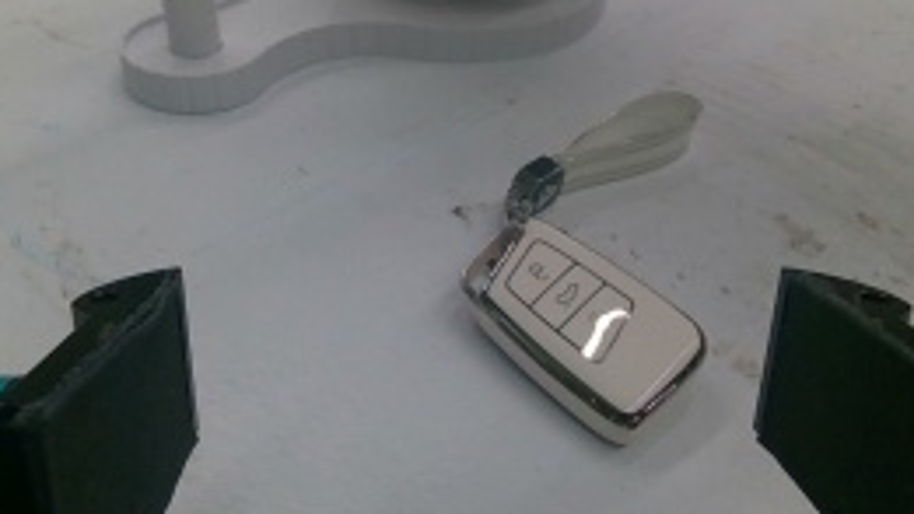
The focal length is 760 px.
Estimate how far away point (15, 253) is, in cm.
23.3
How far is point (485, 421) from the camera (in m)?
0.20
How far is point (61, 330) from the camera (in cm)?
21.3
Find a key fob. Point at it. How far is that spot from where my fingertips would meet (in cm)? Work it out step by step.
Where the fingertips would meet: pixel (474, 354), depth ≈ 11.4 cm
Key fob: pixel (593, 333), depth ≈ 19.9 cm
Ahead = object depth - fingertip depth = 19.9 - 11.4 = 8.5 cm
Right of the fingertips ≈ 3.8 cm
Down from the fingertips ≈ 0.0 cm
Distance = √(ahead² + right² + down²) = √(8.5² + 3.8² + 0.0²) = 9.3 cm
